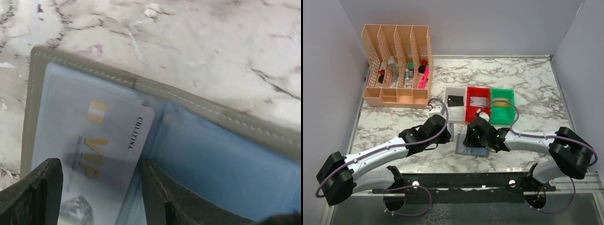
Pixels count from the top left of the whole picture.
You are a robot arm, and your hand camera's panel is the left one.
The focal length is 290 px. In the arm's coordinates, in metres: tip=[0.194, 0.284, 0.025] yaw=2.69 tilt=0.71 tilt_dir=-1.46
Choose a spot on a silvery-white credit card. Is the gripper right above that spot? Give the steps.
Silvery-white credit card: pixel (93, 143)
Spot straight below the gripper: (108, 159)
Error right in the picture ≈ -0.008 m
Error up in the picture ≈ 0.008 m
Picture right, in the arm's axes = (cos(yaw), sin(yaw)) = (cos(2.69), sin(2.69)) = (-0.900, 0.436)
Picture up, in the arm's axes = (-sin(yaw), cos(yaw)) = (-0.436, -0.900)
Move = error right × picture right + error up × picture up = -0.008 × (-0.900, 0.436) + 0.008 × (-0.436, -0.900) = (0.004, -0.011) m
Goal = tip + move = (0.194, 0.284) + (0.004, -0.011) = (0.198, 0.273) m
Length of the move = √(0.004² + (-0.011)²) = 0.012 m
Lined up (within 0.02 m)? 0.012 < 0.02, so yes
